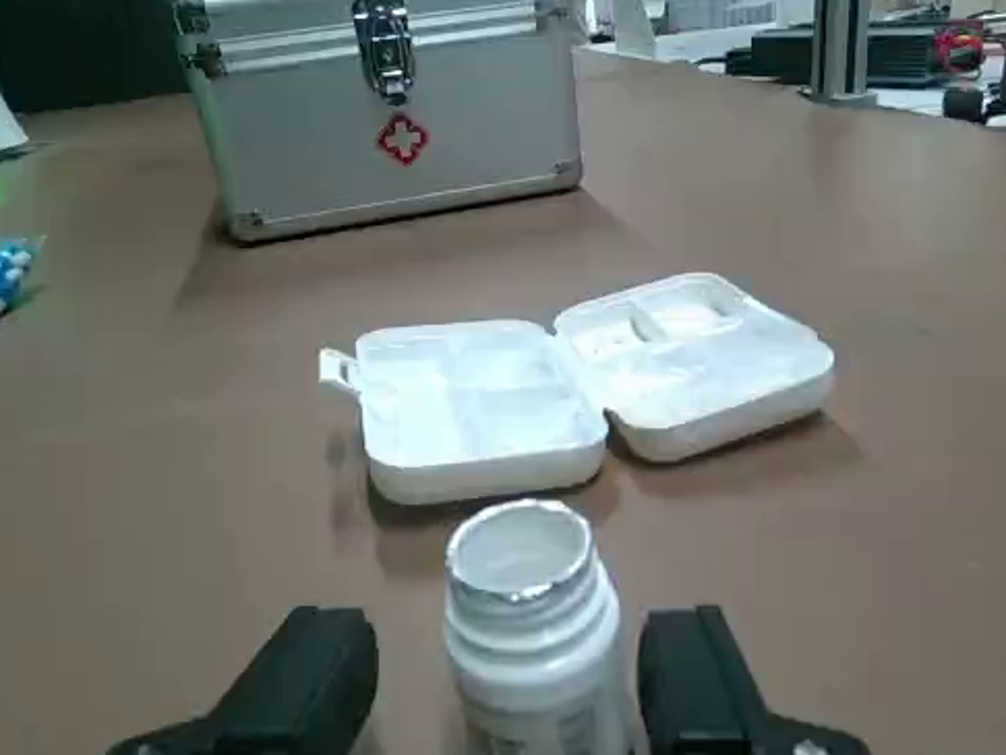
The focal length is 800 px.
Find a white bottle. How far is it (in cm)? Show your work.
Pixel: (533, 631)
Opposite edges: (454, 667), (619, 654)
Span in pixels = √((619 - 454)² + (667 - 654)²) = 166 px
True span ≈ 2.9 cm
Depth = focal length · true span / span in pixels = 800 · 2.9 / 166 = 14.0 cm
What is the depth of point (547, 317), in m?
0.379
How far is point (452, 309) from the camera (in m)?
0.400
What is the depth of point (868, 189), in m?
0.515
